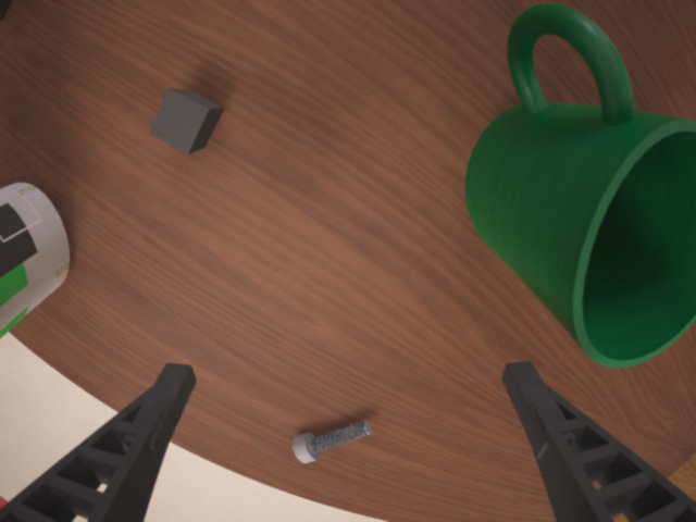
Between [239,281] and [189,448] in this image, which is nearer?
[239,281]

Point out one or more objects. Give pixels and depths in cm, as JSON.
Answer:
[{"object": "bolt", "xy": [313, 445], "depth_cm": 20.1}, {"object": "mug", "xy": [568, 189], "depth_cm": 7.8}, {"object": "block", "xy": [186, 120], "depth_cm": 11.7}]

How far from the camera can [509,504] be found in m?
0.28

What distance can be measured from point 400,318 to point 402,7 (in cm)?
14.4

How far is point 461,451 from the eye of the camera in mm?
230

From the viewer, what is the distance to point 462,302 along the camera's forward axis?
0.575 ft

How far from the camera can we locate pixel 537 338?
0.19 m

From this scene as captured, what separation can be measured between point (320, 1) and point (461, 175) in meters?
0.10

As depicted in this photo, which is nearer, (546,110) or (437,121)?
(546,110)

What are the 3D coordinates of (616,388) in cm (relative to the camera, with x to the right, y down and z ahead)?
(21.3, 10.1, 21.7)

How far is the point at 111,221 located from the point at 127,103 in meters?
0.06

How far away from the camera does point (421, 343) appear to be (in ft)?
0.61

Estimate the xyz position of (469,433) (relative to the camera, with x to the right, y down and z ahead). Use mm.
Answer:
(85, 120, 221)

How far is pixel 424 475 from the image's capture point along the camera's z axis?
0.24m

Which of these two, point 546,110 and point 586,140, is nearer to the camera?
point 586,140

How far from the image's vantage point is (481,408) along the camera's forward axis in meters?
0.21

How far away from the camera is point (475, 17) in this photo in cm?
11.9

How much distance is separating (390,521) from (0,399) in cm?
209.0
